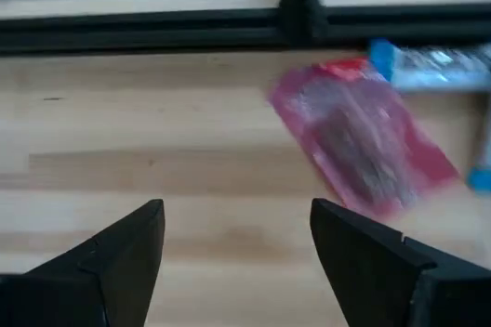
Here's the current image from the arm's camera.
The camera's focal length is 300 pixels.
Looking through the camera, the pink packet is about 188 mm away.
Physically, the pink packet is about 110 mm in length.
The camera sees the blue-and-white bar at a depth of 181 mm.
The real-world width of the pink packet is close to 64 mm.
